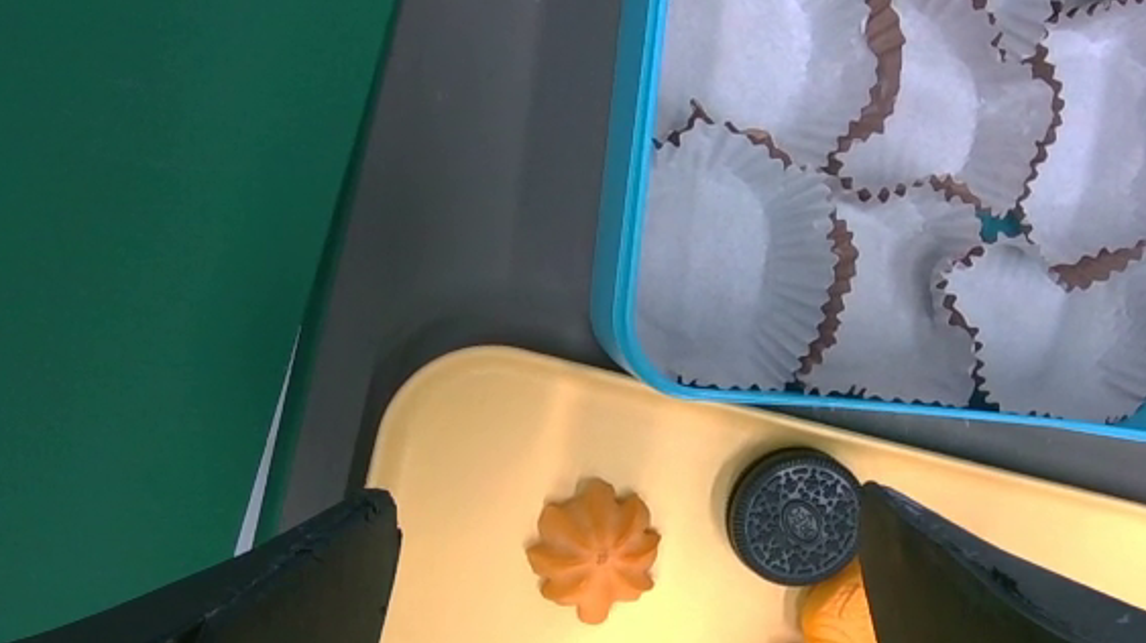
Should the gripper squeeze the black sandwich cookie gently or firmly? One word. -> Gently
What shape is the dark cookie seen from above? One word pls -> Round
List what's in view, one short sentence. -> A blue container with white paper liners, a yellow tray holding a black sandwich cookie, an orange flower-shaped piece and another orange item, plus the dark gripper fingers and a green surface.
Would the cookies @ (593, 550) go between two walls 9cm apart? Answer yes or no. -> yes
